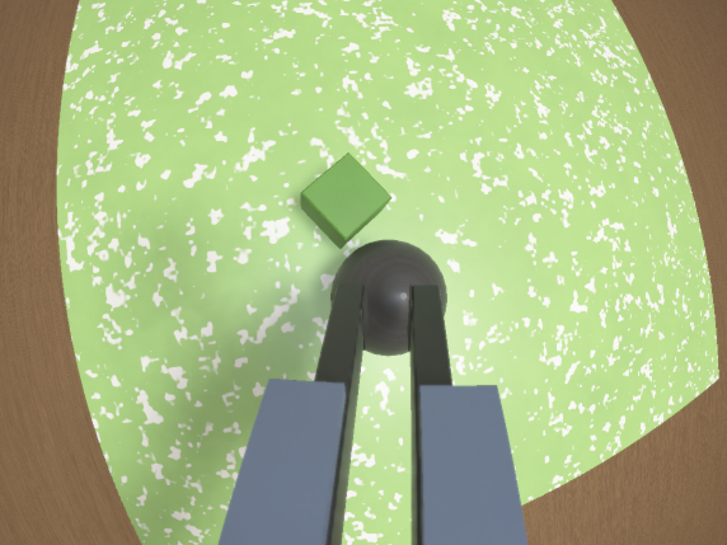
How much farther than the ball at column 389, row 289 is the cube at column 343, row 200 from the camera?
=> 2.9 cm
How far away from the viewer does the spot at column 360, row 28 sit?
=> 27.0 cm
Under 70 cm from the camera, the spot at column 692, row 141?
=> no
